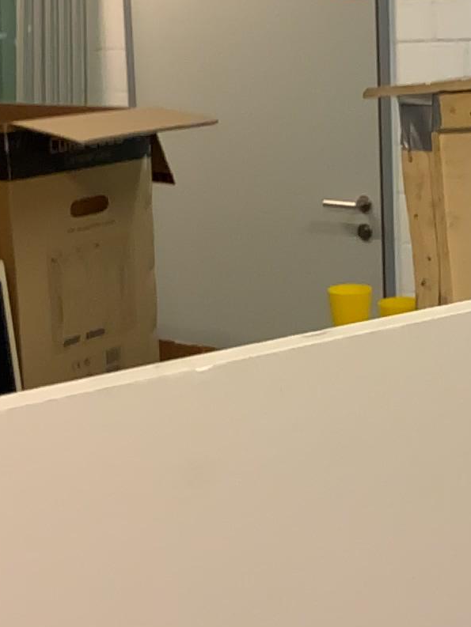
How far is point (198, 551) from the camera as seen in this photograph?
75 cm

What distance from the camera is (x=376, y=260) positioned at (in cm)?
360

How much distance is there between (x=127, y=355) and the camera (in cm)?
213

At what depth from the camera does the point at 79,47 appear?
4.33 metres

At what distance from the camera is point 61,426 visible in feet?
2.30

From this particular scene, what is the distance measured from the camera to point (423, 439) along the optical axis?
82cm

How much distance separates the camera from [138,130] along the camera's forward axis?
85.7 inches

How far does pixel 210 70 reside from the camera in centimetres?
406

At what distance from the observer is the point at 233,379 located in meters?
0.75

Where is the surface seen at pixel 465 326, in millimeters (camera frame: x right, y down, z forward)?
(149, 8, 824)
